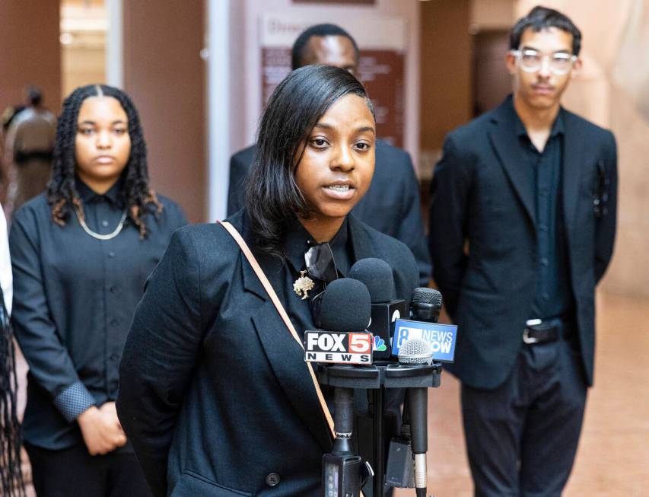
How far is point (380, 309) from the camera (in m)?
2.23
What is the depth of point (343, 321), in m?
2.07
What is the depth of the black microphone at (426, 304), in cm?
222.5
